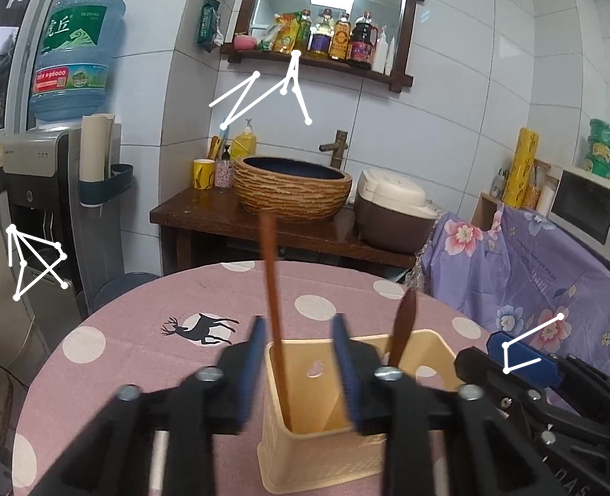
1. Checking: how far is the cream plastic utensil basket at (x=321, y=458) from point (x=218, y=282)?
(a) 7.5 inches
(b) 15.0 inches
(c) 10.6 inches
(b) 15.0 inches
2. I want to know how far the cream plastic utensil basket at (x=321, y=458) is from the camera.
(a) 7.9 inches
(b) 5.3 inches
(b) 5.3 inches
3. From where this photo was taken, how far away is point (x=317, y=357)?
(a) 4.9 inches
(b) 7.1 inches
(b) 7.1 inches
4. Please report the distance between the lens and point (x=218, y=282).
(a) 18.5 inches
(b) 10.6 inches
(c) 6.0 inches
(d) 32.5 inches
(a) 18.5 inches
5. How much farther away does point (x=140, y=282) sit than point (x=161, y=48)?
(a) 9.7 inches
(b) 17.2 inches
(a) 9.7 inches
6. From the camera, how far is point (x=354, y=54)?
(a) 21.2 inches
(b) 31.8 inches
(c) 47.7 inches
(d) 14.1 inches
(b) 31.8 inches
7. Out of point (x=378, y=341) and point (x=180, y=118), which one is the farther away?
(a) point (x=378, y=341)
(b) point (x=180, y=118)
(b) point (x=180, y=118)
